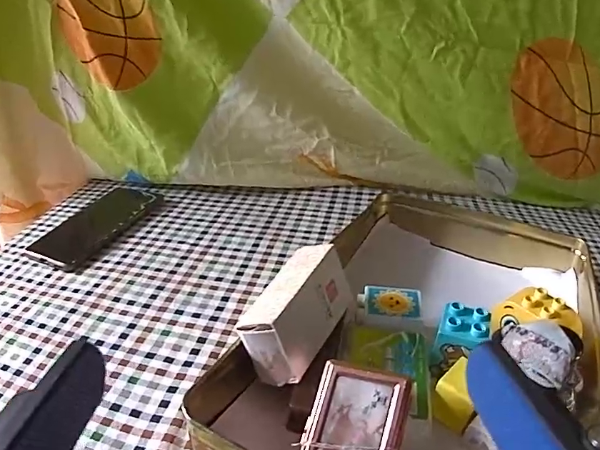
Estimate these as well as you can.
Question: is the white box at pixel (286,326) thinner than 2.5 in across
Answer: yes

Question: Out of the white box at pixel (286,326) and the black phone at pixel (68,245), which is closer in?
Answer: the white box

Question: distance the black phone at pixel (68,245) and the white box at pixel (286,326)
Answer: 10.6 in

